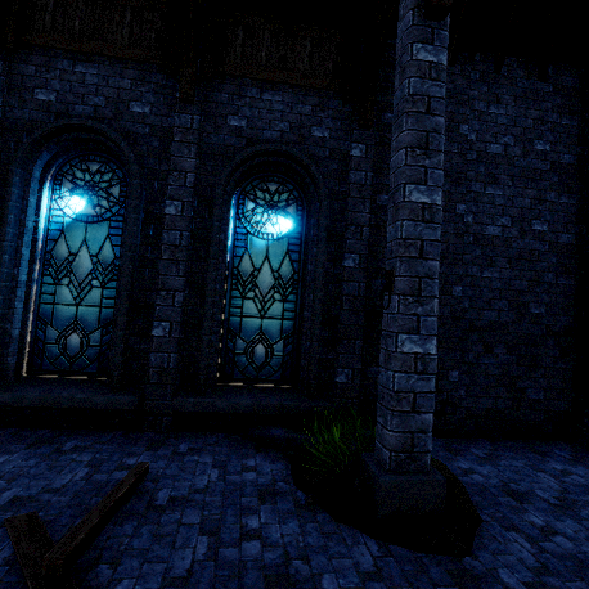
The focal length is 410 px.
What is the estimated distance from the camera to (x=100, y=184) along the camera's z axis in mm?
6963

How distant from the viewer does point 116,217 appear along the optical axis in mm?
6987

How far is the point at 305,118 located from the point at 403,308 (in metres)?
4.32

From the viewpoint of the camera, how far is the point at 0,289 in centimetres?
617

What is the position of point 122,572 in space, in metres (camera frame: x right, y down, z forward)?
(-1.29, 2.09, 3.27)

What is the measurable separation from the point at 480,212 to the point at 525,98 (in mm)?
2468

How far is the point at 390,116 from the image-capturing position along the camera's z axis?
719 centimetres

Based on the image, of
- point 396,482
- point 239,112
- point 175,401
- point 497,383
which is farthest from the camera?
point 497,383

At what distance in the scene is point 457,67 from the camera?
7.36 meters

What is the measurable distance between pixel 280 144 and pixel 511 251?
15.1ft

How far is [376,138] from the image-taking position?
281 inches

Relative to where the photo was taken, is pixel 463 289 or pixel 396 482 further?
pixel 463 289

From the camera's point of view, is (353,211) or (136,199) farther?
(353,211)

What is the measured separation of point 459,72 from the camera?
737 centimetres

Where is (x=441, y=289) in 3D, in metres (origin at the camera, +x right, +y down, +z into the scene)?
(2.63, -0.10, 7.24)

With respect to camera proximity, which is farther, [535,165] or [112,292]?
[535,165]

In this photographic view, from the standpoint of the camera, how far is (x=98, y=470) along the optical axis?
5085mm

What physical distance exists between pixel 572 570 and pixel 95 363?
21.9 feet

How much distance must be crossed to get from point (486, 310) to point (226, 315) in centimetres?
464

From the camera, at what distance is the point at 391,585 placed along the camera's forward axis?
10.7 ft

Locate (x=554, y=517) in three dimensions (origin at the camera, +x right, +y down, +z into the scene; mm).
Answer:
(2849, 2420, 4521)

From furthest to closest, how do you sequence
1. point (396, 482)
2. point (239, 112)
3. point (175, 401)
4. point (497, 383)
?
point (497, 383) → point (239, 112) → point (175, 401) → point (396, 482)

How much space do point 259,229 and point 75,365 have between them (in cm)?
374
